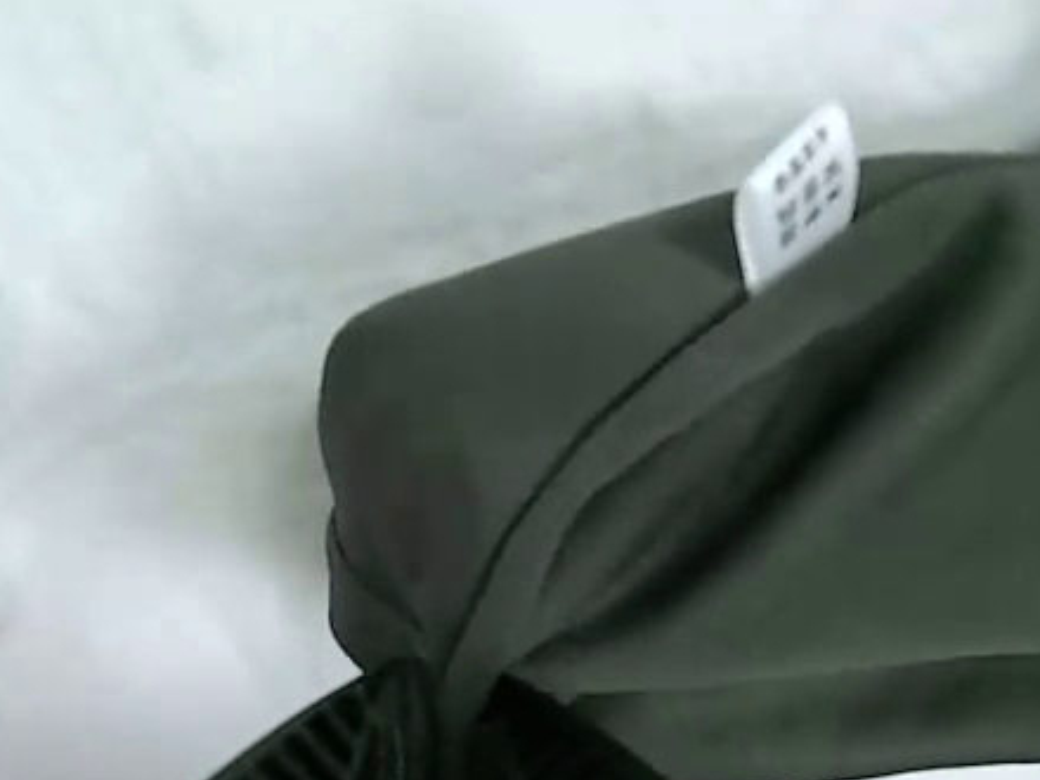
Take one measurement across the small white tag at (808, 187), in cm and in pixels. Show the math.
True size ≈ 1.9 cm
Endpoints: (738, 252), (854, 147)
Size in pixels = √((854 - 738)² + (252 - 147)²) = 156 px
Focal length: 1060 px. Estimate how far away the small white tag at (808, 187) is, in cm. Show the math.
Distance from the camera = focal length · true size / size in pixels = 1060 · 1.9 / 156 = 12.9 cm
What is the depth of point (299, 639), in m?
0.181
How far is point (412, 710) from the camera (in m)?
0.128
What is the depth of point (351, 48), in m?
0.140
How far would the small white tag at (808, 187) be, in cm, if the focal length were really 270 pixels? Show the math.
Distance from the camera = focal length · true size / size in pixels = 270 · 1.9 / 156 = 3.3 cm
